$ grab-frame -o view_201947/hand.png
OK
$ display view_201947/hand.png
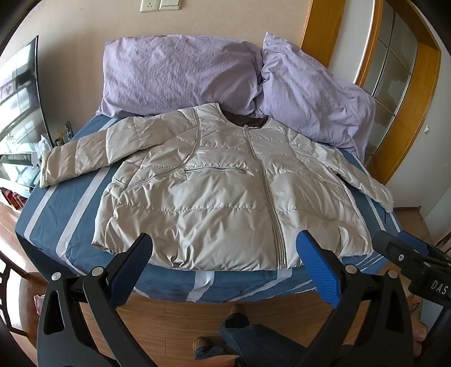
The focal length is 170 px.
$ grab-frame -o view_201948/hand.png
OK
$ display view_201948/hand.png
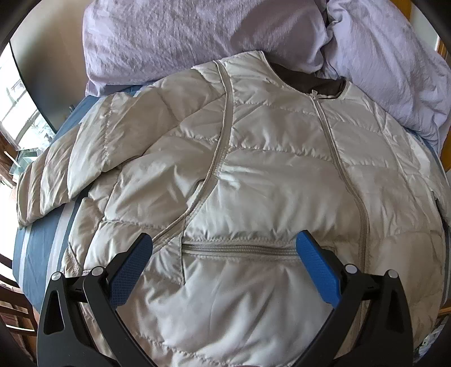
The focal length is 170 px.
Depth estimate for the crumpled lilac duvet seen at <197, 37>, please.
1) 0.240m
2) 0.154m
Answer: 1)
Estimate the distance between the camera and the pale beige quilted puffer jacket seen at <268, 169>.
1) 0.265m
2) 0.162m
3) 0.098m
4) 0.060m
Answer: 2)
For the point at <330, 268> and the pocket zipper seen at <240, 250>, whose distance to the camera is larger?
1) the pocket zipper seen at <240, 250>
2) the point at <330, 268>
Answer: 1)
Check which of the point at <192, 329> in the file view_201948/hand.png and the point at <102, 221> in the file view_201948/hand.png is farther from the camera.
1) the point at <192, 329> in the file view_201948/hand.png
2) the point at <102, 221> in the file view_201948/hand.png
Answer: 2)
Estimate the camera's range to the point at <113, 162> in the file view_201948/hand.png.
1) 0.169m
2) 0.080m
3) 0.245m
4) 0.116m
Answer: 1)
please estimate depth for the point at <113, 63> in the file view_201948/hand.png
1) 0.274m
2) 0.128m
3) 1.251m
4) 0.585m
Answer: 1)
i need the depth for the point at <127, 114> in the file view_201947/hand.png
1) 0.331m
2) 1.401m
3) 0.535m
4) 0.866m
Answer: 3)
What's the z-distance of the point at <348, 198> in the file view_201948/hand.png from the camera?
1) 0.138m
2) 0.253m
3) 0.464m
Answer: 1)
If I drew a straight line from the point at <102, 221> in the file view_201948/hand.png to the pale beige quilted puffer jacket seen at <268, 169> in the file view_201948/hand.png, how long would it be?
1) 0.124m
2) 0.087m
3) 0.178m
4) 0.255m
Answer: 3)
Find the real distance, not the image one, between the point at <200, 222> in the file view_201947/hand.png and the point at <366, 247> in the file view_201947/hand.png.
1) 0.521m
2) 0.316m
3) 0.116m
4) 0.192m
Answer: 2)
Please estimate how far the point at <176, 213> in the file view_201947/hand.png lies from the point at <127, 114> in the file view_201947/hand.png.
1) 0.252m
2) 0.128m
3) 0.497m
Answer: 3)
